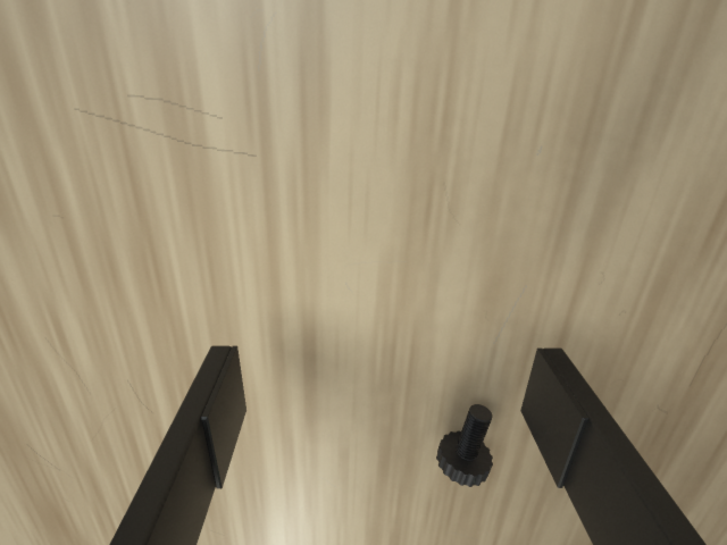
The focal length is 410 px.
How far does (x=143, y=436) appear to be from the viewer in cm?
16.5

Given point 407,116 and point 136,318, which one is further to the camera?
point 136,318

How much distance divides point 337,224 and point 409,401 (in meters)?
0.072

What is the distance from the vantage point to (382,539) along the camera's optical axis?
18.8cm

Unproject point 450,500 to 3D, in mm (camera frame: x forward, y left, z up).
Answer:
(173, -37, -97)

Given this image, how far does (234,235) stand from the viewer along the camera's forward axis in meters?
0.124

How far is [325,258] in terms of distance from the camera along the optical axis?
12.6 centimetres

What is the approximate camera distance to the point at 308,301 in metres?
0.133

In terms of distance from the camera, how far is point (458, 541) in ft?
0.609

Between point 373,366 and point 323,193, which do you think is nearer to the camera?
point 323,193

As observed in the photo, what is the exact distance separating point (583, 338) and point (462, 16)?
103 millimetres

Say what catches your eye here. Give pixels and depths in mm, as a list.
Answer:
- bolt [466, 450]: 142 mm

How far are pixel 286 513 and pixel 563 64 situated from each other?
0.648 ft

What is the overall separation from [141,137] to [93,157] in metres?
0.016

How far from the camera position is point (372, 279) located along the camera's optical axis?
12.8cm

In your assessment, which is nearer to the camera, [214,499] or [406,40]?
[406,40]

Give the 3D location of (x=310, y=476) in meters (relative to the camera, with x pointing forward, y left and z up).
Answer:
(0.171, 0.022, -0.085)

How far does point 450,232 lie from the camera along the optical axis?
0.120m
